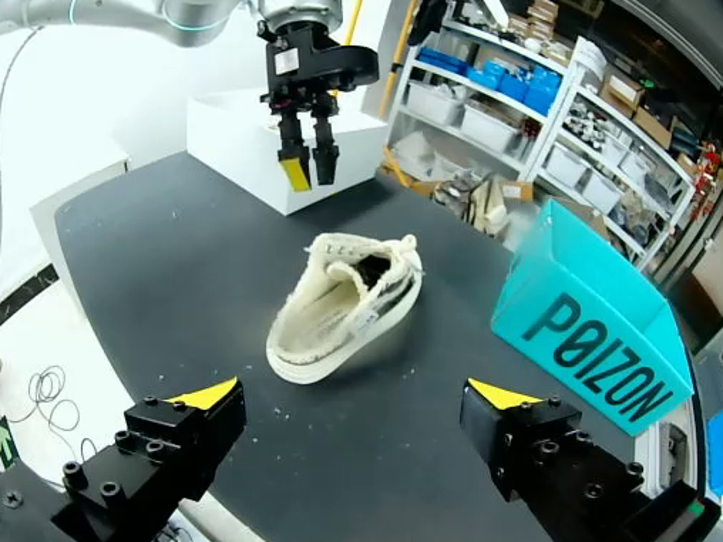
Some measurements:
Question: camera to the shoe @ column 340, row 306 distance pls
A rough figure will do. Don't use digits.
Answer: Fourteen inches.

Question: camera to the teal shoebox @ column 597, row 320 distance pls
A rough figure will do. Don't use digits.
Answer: Twelve inches.

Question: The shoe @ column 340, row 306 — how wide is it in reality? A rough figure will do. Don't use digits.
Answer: Five inches.

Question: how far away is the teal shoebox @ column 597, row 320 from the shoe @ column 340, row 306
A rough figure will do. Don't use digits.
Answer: Fourteen inches.

